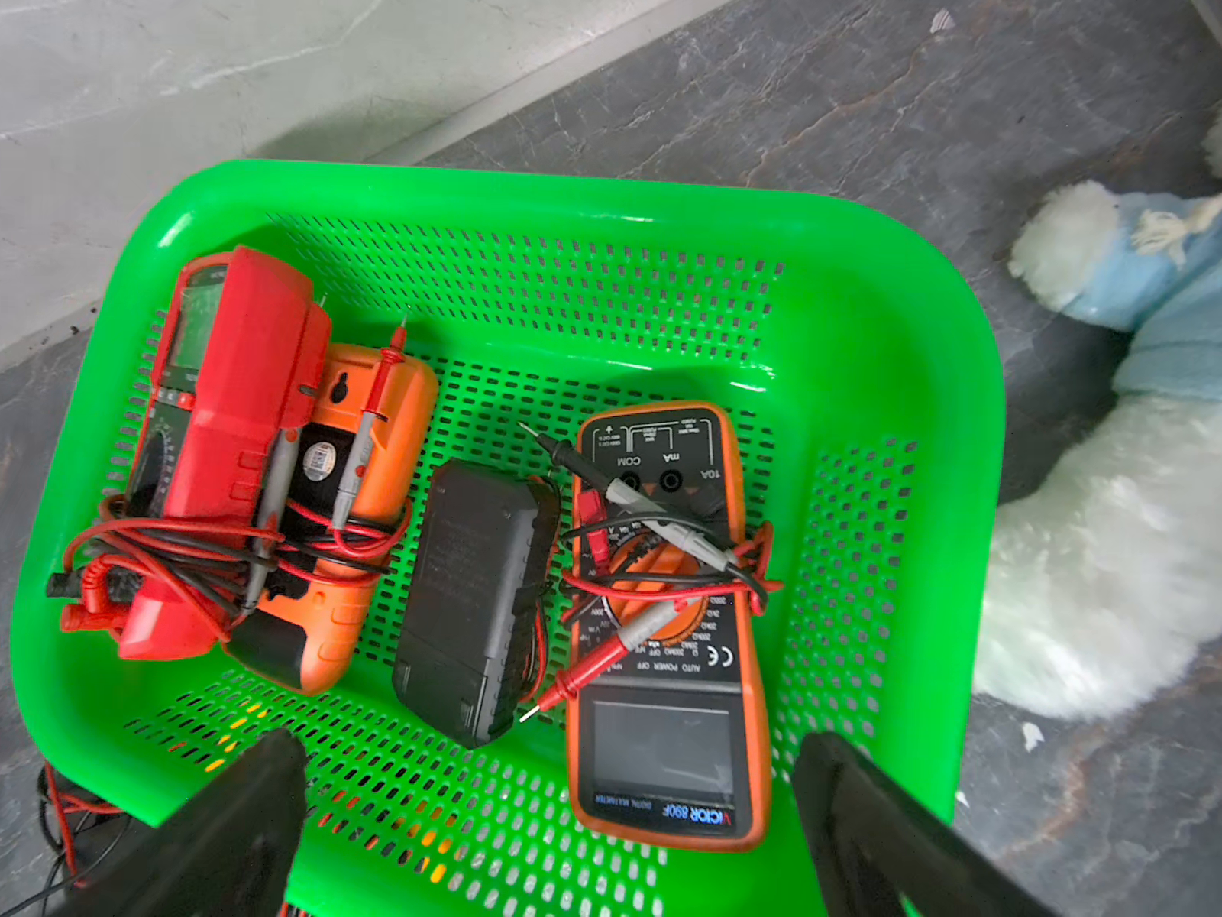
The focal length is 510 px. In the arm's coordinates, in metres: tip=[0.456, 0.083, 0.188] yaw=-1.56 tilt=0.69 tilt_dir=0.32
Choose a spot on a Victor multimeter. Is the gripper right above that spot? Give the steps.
Victor multimeter: at (664, 634)
Spot straight below the gripper: (634, 652)
Offset right in the image ≈ 0.012 m
Offset up in the image ≈ 0.006 m
Image right, in the arm's axes = (cos(yaw), sin(yaw)) = (cos(-1.56), sin(-1.56)) = (0.011, -1.000)
Image up, in the arm's axes = (-sin(yaw), cos(yaw)) = (1.000, 0.011)
Move = offset right × image right + offset up × image up = 0.012 × (0.011, -1.000) + 0.006 × (1.000, 0.011) = (0.006, -0.012) m
Goal = tip + move = (0.456, 0.083) + (0.006, -0.012) = (0.462, 0.071) m
Length of the move = √(0.006² + (-0.012)²) = 0.013 m
Lined up (within 0.02 m)? 0.013 < 0.02, so yes
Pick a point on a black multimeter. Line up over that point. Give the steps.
Black multimeter: at (481, 597)
Spot straight below the gripper: (634, 652)
Offset right in the image ≈ -0.070 m
Offset up in the image ≈ 0.019 m
Image right, in the arm's axes = (cos(yaw), sin(yaw)) = (cos(-1.56), sin(-1.56)) = (0.011, -1.000)
Image up, in the arm's axes = (-sin(yaw), cos(yaw)) = (1.000, 0.011)
Move = offset right × image right + offset up × image up = -0.070 × (0.011, -1.000) + 0.019 × (1.000, 0.011) = (0.018, 0.070) m
Goal = tip + move = (0.456, 0.083) + (0.018, 0.070) = (0.474, 0.153) m
Length of the move = √(0.018² + 0.070²) = 0.072 m
Lined up already (within 0.02 m)? 0.072 ≥ 0.02, so no
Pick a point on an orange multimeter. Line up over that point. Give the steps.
Orange multimeter: at (378, 413)
Spot straight below the gripper: (634, 652)
Offset right in the image ≈ -0.126 m
Offset up in the image ≈ 0.100 m
Image right, in the arm's axes = (cos(yaw), sin(yaw)) = (cos(-1.56), sin(-1.56)) = (0.011, -1.000)
Image up, in the arm's axes = (-sin(yaw), cos(yaw)) = (1.000, 0.011)
Move = offset right × image right + offset up × image up = -0.126 × (0.011, -1.000) + 0.100 × (1.000, 0.011) = (0.099, 0.127) m
Goal = tip + move = (0.456, 0.083) + (0.099, 0.127) = (0.555, 0.210) m
Length of the move = √(0.099² + 0.127²) = 0.161 m
Lined up already (within 0.02 m)? 0.161 ≥ 0.02, so no
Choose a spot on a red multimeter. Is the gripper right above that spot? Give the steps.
Red multimeter: at (236, 382)
Spot straight below the gripper: (634, 652)
Offset right in the image ≈ -0.164 m
Offset up in the image ≈ 0.103 m
Image right, in the arm's axes = (cos(yaw), sin(yaw)) = (cos(-1.56), sin(-1.56)) = (0.011, -1.000)
Image up, in the arm's axes = (-sin(yaw), cos(yaw)) = (1.000, 0.011)
Move = offset right × image right + offset up × image up = -0.164 × (0.011, -1.000) + 0.103 × (1.000, 0.011) = (0.101, 0.165) m
Goal = tip + move = (0.456, 0.083) + (0.101, 0.165) = (0.557, 0.248) m
Length of the move = √(0.101² + 0.165²) = 0.193 m
Lined up (within 0.02 m)? 0.193 ≥ 0.02, so no
